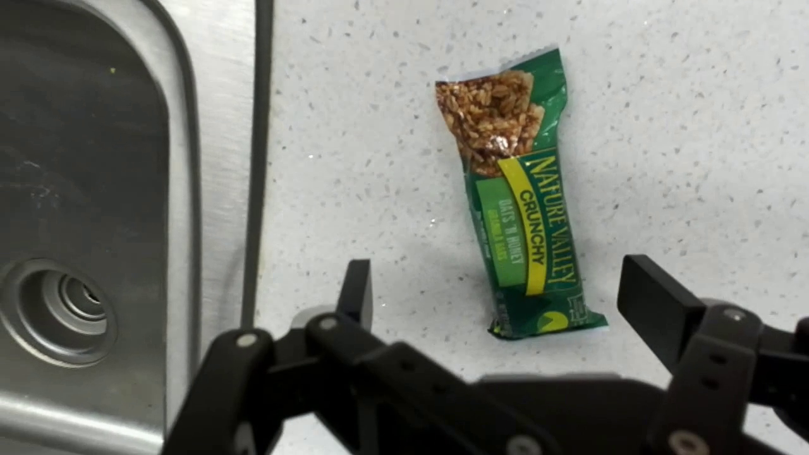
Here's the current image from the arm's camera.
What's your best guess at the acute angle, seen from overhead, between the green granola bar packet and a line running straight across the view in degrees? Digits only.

74

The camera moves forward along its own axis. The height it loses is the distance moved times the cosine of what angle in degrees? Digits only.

22

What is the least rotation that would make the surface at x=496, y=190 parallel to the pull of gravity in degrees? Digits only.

80

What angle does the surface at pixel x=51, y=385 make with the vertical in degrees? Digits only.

84

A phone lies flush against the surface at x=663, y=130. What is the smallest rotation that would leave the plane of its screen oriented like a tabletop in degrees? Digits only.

0

